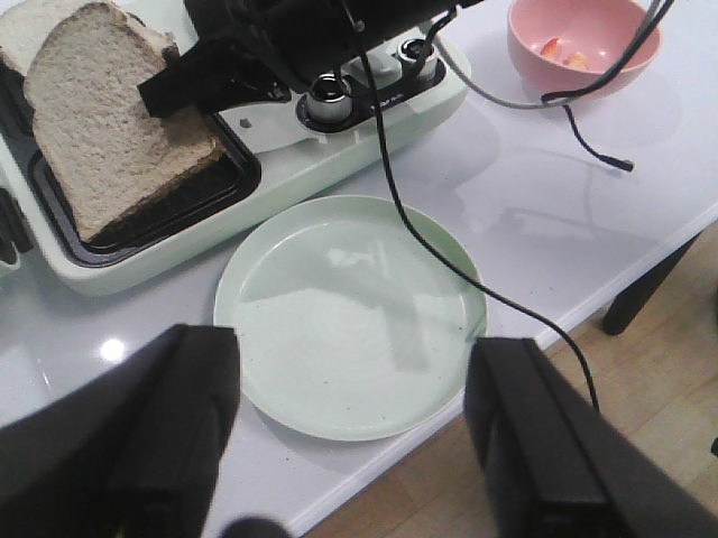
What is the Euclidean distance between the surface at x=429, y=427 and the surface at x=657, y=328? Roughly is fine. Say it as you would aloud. one hundred eighteen centimetres
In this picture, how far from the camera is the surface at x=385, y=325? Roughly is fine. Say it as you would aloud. thirty-eight centimetres
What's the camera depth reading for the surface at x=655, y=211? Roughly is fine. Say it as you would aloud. forty-five centimetres
